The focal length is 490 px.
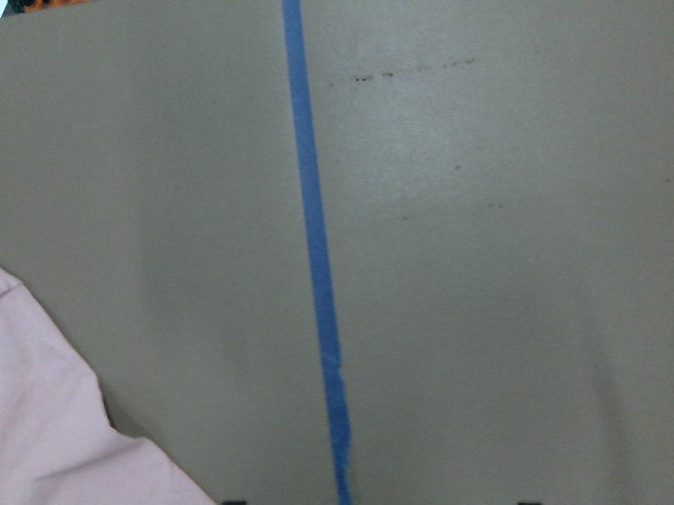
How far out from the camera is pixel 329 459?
0.23 meters

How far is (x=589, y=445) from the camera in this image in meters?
0.22

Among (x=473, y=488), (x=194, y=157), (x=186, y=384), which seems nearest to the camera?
(x=473, y=488)

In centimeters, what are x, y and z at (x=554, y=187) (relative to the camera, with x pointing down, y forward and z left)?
(-3.1, 24.1, -10.7)

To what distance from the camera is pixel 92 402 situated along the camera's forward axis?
24.0cm

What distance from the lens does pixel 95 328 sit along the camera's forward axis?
24.8 cm

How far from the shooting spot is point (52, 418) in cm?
23.9

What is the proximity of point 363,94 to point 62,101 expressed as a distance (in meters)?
0.17

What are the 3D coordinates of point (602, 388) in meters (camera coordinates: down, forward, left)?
(0.063, 0.221, -0.120)

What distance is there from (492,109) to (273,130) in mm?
115

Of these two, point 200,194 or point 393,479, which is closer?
point 393,479

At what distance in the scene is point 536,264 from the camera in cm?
23.5

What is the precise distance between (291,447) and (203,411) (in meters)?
0.05

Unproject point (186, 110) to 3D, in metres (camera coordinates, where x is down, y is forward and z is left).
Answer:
(-0.077, 0.267, 0.083)

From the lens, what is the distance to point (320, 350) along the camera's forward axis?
0.773 feet

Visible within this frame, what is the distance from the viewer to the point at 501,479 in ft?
0.71

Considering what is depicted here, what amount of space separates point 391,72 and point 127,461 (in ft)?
0.78

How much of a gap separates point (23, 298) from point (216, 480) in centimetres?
13.6

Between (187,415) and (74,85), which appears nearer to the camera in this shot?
(187,415)

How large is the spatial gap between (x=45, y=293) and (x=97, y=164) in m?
0.07

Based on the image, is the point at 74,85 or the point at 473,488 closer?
the point at 473,488

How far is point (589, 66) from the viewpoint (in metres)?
0.25

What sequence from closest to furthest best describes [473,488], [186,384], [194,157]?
1. [473,488]
2. [186,384]
3. [194,157]
